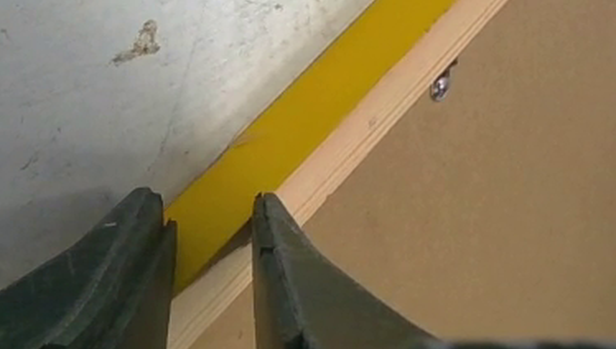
I'm trying to figure out if pixel (544, 241) or pixel (448, 101) is closer to the camera. Which? I'd say pixel (448, 101).
What's the distance from my viewpoint to pixel (565, 114)? Answer in millimetres. 271 mm or so.
What's the distance from my viewpoint to pixel (158, 221)? Answer in millimetres. 129 mm, roughly.
Estimate the distance from the camera to pixel (364, 201). Answer in millimetres. The depth is 200 mm.
For this image, determine the depth of pixel (229, 35). Answer in millimetres. I'd say 153 mm.
the depth at pixel (70, 348)? Answer in millimetres. 70 mm from the camera.
